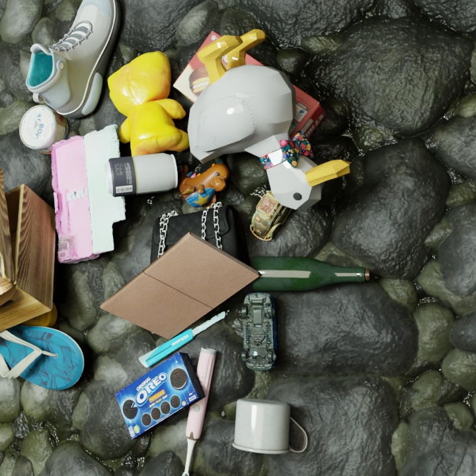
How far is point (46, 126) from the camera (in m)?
1.136
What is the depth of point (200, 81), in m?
0.966
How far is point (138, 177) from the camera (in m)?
0.982
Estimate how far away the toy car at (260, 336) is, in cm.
93.9
